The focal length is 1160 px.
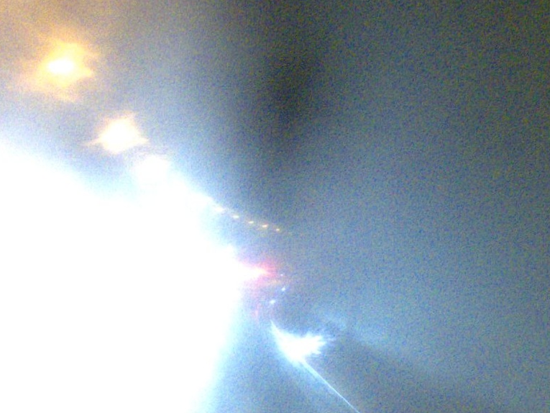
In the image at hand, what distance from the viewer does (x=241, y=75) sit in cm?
2240

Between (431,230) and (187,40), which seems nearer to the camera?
(431,230)

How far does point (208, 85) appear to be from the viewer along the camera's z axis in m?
24.1

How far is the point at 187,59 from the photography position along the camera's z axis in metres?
20.7

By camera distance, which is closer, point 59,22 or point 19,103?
point 59,22

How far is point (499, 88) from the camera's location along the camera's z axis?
1212 centimetres

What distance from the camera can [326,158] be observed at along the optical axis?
28.6 meters

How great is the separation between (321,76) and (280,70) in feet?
2.60

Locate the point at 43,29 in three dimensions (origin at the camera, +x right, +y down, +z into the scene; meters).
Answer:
(-3.64, -2.64, 18.20)

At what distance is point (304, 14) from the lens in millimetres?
17095

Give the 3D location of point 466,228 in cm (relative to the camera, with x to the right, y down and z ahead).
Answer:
(232, 26, 1425)

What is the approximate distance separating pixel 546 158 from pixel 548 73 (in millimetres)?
978

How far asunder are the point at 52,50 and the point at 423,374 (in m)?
8.70

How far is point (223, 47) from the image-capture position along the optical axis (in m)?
19.7

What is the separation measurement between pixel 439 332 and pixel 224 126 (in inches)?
665

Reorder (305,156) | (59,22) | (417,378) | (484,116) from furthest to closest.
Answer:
1. (305,156)
2. (59,22)
3. (417,378)
4. (484,116)

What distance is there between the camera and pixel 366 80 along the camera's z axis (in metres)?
19.1

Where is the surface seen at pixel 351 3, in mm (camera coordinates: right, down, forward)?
(1058, -2683, 16362)

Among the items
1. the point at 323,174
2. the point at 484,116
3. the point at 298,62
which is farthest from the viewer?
the point at 323,174

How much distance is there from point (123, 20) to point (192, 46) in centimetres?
211

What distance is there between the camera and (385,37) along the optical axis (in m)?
16.6

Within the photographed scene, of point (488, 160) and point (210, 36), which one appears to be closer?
point (488, 160)

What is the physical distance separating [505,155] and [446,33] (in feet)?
6.56
